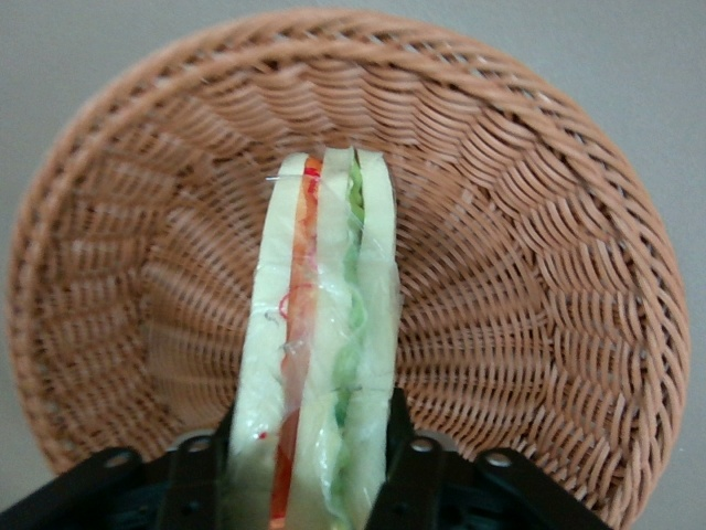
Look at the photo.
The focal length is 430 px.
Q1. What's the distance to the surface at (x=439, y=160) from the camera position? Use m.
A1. Somewhere near 0.194 m.

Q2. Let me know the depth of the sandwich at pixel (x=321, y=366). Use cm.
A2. It's 12.4 cm away.

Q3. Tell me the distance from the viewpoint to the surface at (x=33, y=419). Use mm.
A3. About 204 mm from the camera.

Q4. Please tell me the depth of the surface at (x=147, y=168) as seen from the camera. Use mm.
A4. Somewhere near 192 mm.

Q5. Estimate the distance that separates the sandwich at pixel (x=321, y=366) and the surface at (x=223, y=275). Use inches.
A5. 4.7 in or so.

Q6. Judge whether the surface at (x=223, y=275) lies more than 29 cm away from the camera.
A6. No

